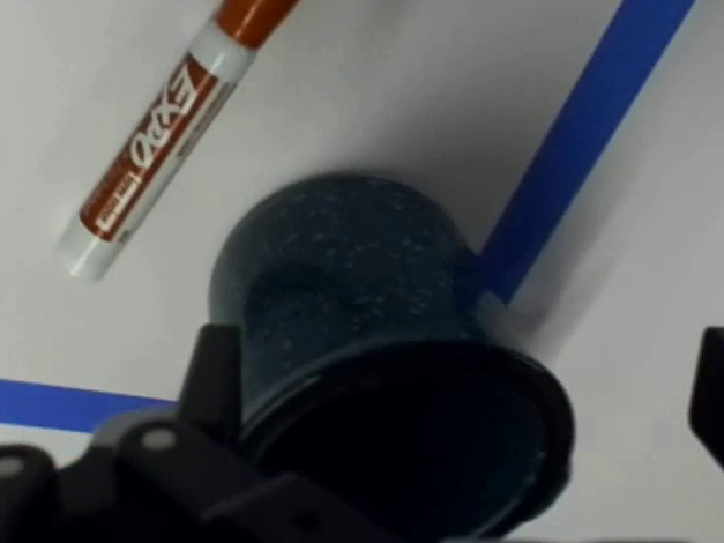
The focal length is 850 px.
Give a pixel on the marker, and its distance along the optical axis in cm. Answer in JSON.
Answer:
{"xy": [159, 125], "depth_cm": 24.6}

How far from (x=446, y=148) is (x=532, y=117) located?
31mm

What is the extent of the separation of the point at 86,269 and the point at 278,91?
0.086 metres

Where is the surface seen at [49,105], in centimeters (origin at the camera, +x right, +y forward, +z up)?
(-9.3, 24.5, 4.9)

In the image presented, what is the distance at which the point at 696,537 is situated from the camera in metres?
0.481

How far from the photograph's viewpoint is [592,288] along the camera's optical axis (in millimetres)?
345

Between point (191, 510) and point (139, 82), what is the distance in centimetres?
17.8

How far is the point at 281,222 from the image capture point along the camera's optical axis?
0.269m

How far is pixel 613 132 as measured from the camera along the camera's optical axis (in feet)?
0.984

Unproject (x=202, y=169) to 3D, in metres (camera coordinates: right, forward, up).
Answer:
(-0.052, 0.270, 0.033)

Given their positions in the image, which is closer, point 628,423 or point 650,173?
point 650,173

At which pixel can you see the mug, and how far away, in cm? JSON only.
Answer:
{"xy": [358, 270], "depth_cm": 24.2}

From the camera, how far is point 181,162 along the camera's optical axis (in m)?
0.256

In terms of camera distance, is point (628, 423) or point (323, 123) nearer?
point (323, 123)

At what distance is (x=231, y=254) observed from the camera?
27.7 cm

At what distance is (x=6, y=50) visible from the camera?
9.15 inches

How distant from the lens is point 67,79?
0.242 meters

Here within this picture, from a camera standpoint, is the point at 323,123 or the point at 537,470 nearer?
the point at 537,470
